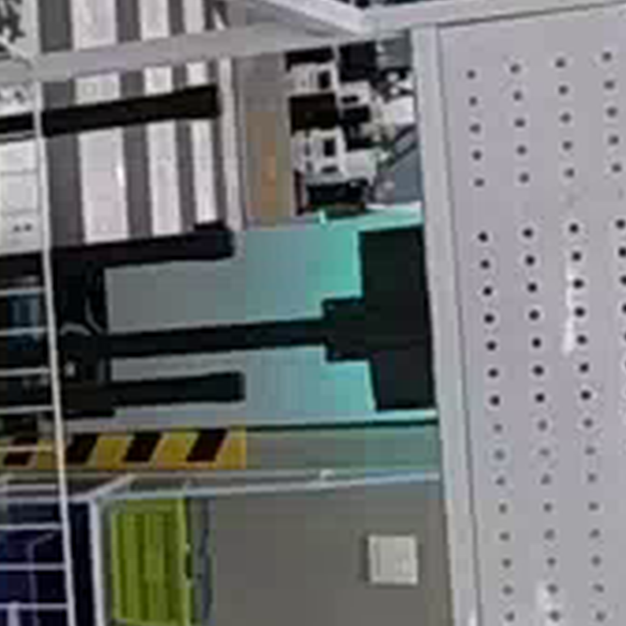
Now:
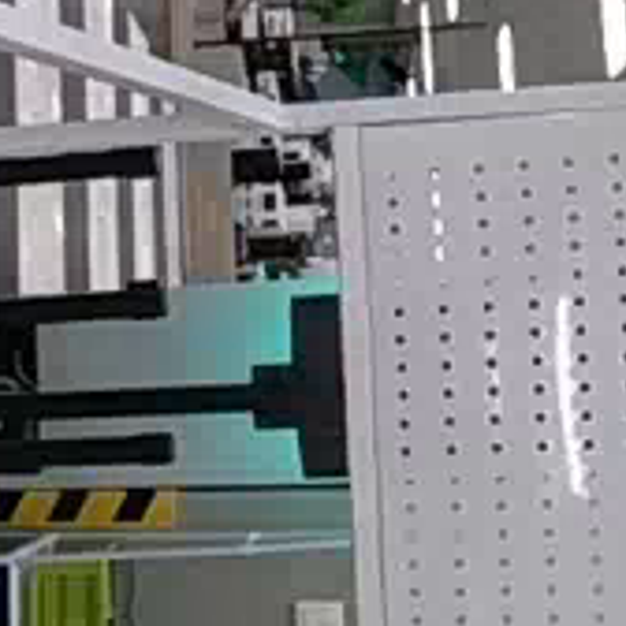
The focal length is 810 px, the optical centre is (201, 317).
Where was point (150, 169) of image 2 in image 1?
[209, 111]
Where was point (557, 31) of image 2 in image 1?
out of view
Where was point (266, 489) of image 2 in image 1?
[338, 427]
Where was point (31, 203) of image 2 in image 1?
[92, 154]
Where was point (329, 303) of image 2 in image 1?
[398, 235]
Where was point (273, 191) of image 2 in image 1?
[333, 137]
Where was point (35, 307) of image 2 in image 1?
[102, 252]
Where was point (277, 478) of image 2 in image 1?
[350, 414]
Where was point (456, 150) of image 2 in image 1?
[537, 49]
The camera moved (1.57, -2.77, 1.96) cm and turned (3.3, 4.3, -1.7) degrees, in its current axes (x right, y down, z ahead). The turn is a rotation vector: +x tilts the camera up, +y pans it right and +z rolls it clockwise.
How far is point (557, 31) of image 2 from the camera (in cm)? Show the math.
Same point in image 1: out of view, so can't triangulate
Depth ~ 451.8 cm
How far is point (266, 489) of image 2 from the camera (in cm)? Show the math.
Same point in image 1: (338, 427)
Lens distortion: small
With the camera's turn undone = (338, 427) rotated by (-3.3, -4.3, 1.7) degrees = (273, 477)
Disparity in y = 477 - 489 = -12 px
Pixels from centre = 477 - 317 = 160 px
Depth = (focal length * move down - pixels from centre * move ahead) / disparity = (810 * (-2.77) - 160 * 1.96) / (-12) = (-2243.7 - 313.6) / (-12) = -2557.3 / (-12) = 213.1 cm
